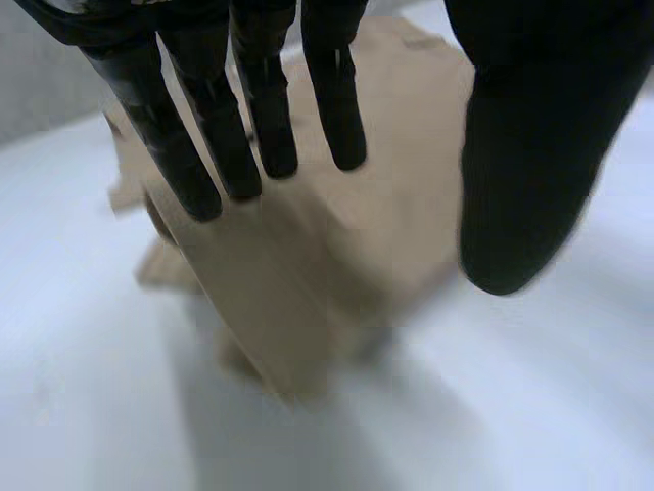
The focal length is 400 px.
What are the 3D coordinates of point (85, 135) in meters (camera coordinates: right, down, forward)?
(-0.362, -0.169, 0.593)

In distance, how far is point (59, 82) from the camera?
0.619m

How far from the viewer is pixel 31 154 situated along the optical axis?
0.570 metres

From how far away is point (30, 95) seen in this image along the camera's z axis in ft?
1.996

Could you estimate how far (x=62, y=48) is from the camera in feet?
1.976

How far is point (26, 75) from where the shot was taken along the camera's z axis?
596mm

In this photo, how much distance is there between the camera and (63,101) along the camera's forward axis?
63.3 centimetres

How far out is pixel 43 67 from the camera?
0.601 m

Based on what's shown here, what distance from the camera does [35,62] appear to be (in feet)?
1.949

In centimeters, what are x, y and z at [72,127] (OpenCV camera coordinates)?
(-40.2, -19.1, 62.4)

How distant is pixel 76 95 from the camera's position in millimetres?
636
